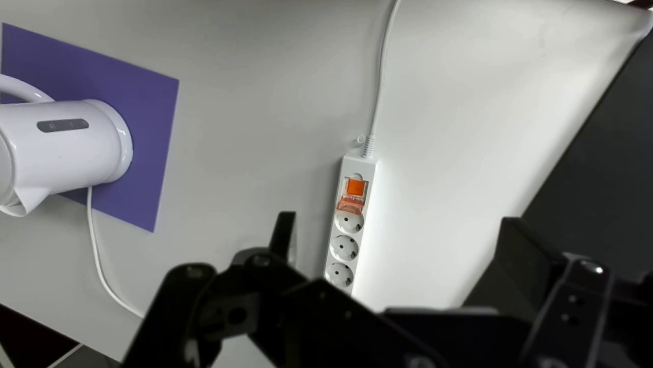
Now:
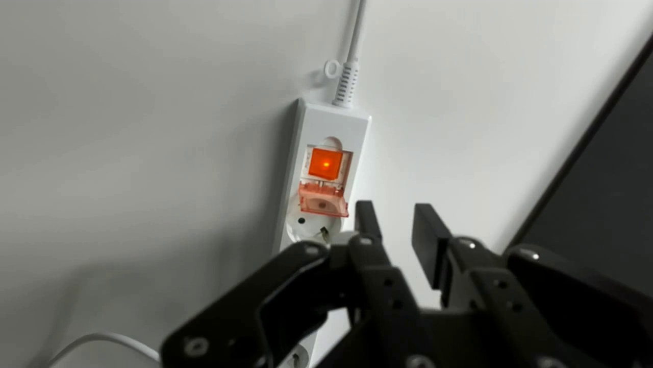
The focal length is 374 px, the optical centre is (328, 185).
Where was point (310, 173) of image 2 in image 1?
[347, 192]
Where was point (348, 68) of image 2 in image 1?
[368, 138]
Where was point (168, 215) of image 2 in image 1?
[280, 212]
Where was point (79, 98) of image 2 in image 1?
[245, 152]
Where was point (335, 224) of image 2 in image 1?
[362, 222]
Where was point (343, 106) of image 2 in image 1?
[365, 157]
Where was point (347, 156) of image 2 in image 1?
[366, 183]
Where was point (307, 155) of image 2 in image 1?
[345, 182]
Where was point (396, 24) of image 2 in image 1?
[397, 113]
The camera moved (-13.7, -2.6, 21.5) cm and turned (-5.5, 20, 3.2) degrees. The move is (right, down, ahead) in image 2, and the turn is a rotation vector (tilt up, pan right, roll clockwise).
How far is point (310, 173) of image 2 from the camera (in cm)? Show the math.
Same point in image 1: (347, 192)
Lens distortion: small
With the camera's turn undone = (347, 192) rotated by (5.5, -20, -3.2) degrees = (212, 158)
Disparity in x = 212 − 310 = -98 px
Pixels from centre = 212 − 328 = -116 px
Depth = (focal length × move right − pixels from centre × move ahead) ÷ disparity = (374 × (-13.7) − (-116) × 21.5) ÷ (-98) = (-5123.8 − (-2494)) ÷ (-98) = -2629.8 ÷ (-98) = 26.8 cm
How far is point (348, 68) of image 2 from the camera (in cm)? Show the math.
Same point in image 1: (368, 138)
Lens distortion: small
With the camera's turn undone = (368, 138) rotated by (5.5, -20, -3.2) degrees = (231, 100)
Disparity in x = 231 − 348 = -117 px
Pixels from centre = 231 − 328 = -97 px
Depth = (focal length × move right − pixels from centre × move ahead) ÷ disparity = (374 × (-13.7) − (-97) × 21.5) ÷ (-117) = (-5123.8 − (-2085.5)) ÷ (-117) = -3038.3 ÷ (-117) = 26.0 cm
